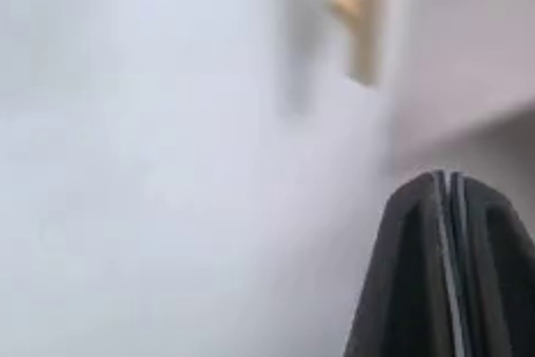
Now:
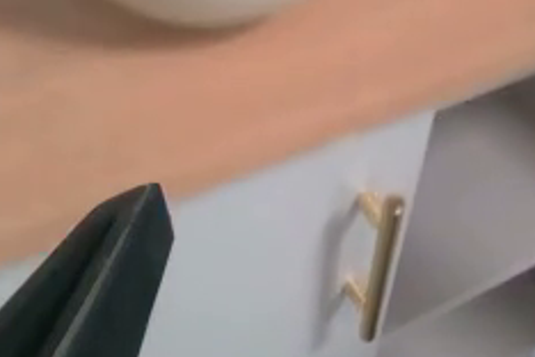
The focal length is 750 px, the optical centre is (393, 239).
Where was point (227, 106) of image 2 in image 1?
out of view
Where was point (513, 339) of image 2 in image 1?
out of view
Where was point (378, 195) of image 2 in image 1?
out of view
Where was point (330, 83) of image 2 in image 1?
out of view
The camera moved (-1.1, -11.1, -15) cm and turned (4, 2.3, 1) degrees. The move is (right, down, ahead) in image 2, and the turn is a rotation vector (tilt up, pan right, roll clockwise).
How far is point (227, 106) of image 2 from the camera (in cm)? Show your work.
Same point in image 1: out of view, so can't triangulate
Depth ~ 31.1 cm
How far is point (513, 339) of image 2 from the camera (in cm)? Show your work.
Same point in image 1: out of view, so can't triangulate
Depth ~ 103.5 cm
